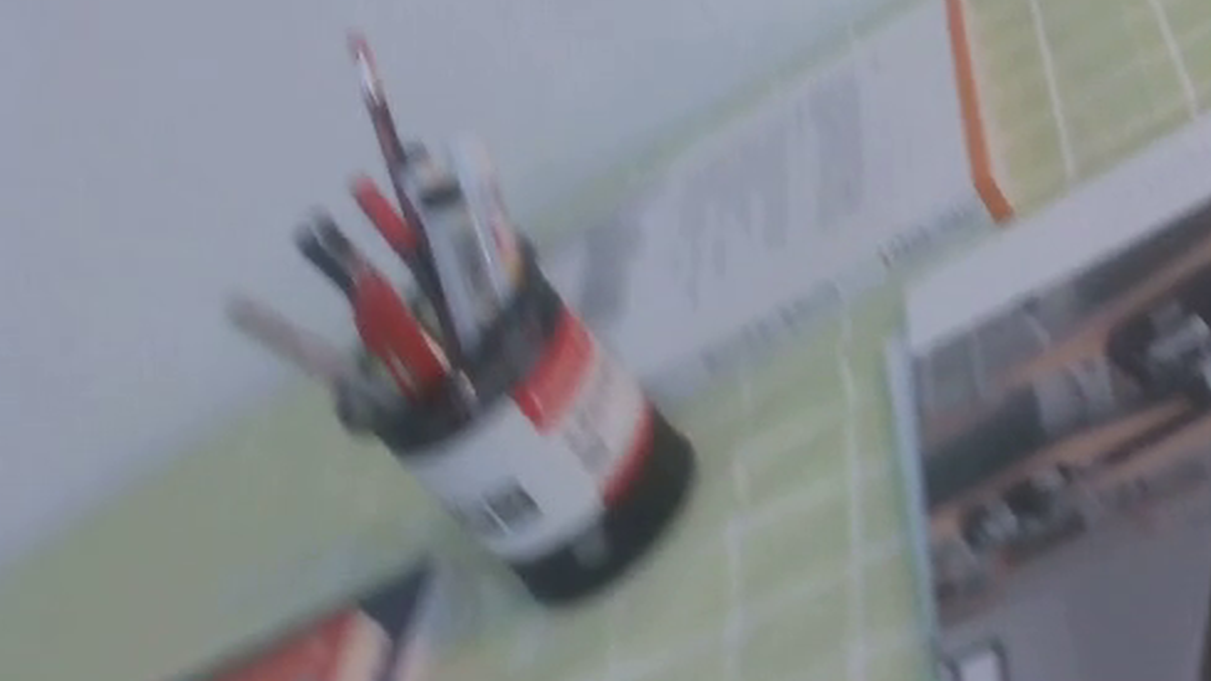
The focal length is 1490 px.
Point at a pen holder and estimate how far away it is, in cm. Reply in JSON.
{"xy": [560, 466], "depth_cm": 51.7}
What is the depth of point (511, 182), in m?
0.86
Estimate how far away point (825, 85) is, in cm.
70.7
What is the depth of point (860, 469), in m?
0.49
